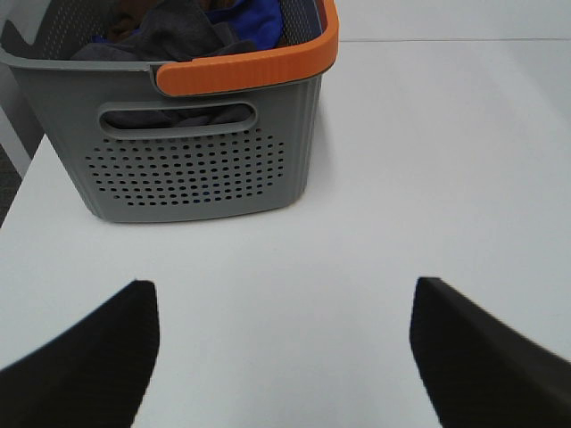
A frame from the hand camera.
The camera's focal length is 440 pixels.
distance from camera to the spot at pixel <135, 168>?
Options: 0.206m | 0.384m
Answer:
0.384m
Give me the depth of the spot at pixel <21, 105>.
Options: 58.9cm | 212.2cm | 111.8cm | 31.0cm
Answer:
58.9cm
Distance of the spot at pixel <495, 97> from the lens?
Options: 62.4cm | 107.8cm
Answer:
62.4cm
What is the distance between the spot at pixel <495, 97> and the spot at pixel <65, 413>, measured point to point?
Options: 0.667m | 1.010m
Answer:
0.667m
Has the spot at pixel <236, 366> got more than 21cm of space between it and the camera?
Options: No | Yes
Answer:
Yes
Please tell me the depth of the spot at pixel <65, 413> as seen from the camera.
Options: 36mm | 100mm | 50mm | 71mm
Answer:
71mm
